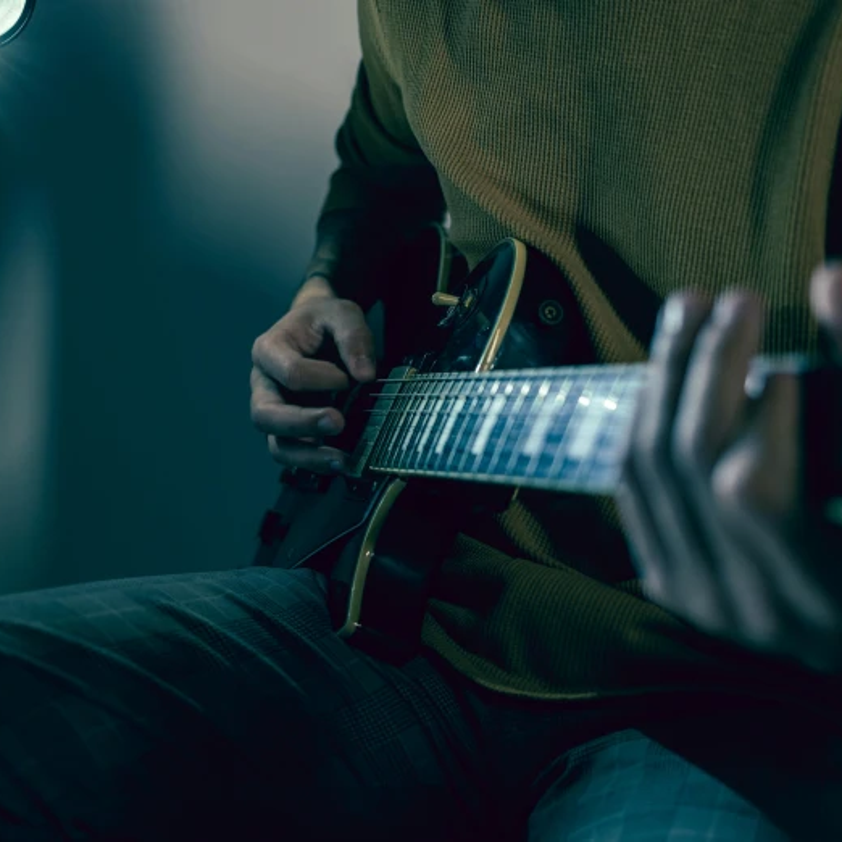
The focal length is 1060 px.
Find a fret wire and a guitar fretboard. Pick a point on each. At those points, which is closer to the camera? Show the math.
Fret wire: at (600, 423), depth: about 50.4 cm
Guitar fretboard: at (505, 426), depth: about 57.8 cm
Compare the depths: 50.4 < 57.8
Answer: fret wire
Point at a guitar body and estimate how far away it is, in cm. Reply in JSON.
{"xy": [418, 512], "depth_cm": 73.8}
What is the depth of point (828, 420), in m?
0.417
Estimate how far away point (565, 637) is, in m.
0.668
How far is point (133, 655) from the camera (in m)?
0.684
